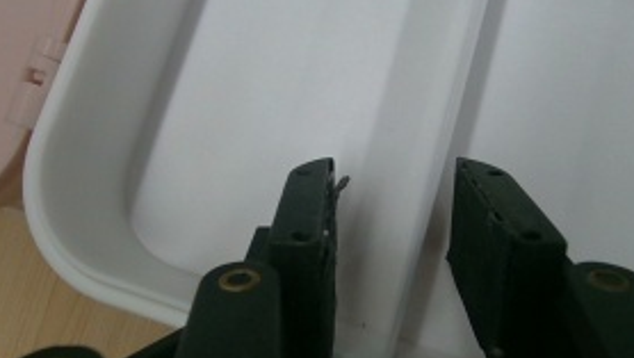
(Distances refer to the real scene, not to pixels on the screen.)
Operator: distance the spot at pixel (231,288) and the spot at pixel (311,251)
Robot: about 1.2 centimetres
Operator: What's the depth of the spot at pixel (311,251) in this frame?
Robot: about 7.3 centimetres
Operator: How far does the spot at pixel (290,286) sit from the spot at pixel (297,254)?
Robot: about 0.5 centimetres
Operator: Given the spot at pixel (231,288) and the spot at pixel (44,320), return the one closer to the camera.
Robot: the spot at pixel (231,288)
Operator: farther from camera: the spot at pixel (96,313) or the spot at pixel (297,254)?
Robot: the spot at pixel (96,313)
Operator: What's the depth of the spot at pixel (83,336) in this frame?
Robot: about 23.0 centimetres
